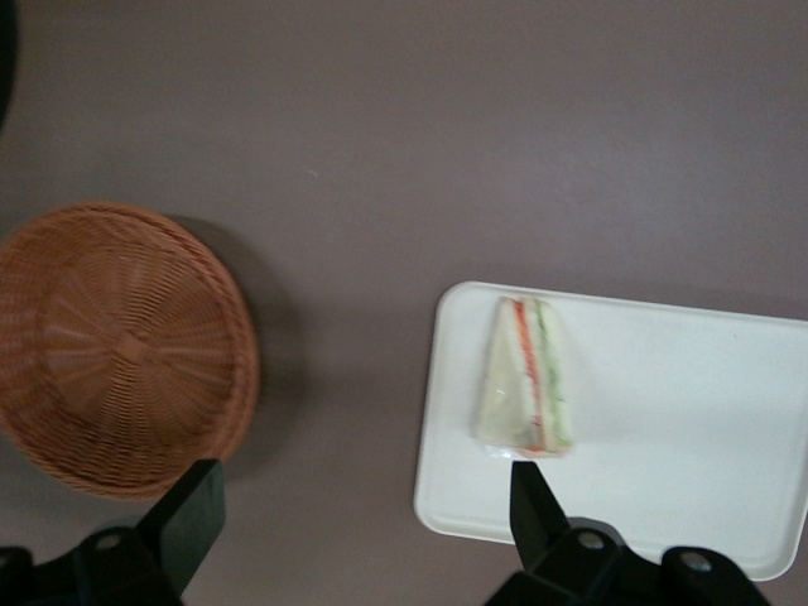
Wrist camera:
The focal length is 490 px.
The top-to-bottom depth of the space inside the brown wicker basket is 4.3cm.
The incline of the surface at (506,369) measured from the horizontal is 1 deg.
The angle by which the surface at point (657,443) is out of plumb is 90 deg.
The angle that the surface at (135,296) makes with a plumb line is 89 deg.
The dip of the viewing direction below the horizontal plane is 81 deg.
